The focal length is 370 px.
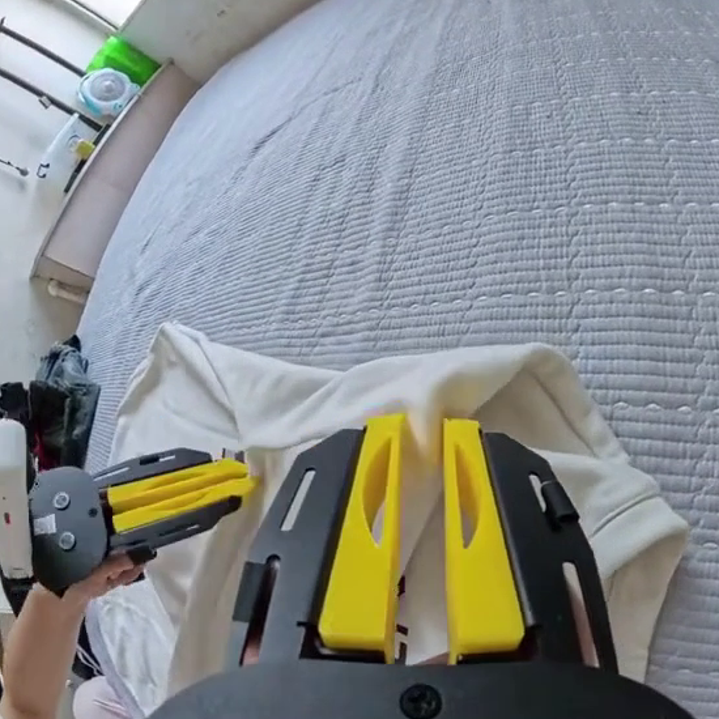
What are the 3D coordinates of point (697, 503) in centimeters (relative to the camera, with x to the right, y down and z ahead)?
(15.1, 6.1, 10.9)

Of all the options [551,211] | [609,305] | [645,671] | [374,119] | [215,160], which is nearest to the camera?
[645,671]

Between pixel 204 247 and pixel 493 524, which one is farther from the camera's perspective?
pixel 204 247

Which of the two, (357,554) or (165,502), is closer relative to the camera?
(357,554)

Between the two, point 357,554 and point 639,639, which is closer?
point 357,554

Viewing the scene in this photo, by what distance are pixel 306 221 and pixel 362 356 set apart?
0.619 feet

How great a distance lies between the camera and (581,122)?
0.714 feet

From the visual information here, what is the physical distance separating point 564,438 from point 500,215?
6.23 inches

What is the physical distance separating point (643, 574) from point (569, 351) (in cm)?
11.9

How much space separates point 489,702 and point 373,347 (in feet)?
0.762

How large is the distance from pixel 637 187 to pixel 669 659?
26.8 centimetres

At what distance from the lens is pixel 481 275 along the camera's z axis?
0.737 feet

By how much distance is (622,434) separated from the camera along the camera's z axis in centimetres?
14.3

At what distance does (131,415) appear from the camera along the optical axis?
50.9cm

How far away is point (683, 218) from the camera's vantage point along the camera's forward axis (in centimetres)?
15.4

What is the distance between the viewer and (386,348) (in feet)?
0.825

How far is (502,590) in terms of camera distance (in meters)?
0.056

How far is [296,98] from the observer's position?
1.842 feet

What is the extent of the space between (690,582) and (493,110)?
37.0 centimetres

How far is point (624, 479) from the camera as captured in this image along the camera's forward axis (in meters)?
0.124

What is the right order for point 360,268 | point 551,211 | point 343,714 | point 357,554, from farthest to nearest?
point 360,268 > point 551,211 > point 357,554 > point 343,714

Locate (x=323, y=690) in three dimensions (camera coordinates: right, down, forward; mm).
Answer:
(-8, 47, 40)

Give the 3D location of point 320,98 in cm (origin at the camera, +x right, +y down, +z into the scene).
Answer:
(-7.4, -39.7, 49.6)
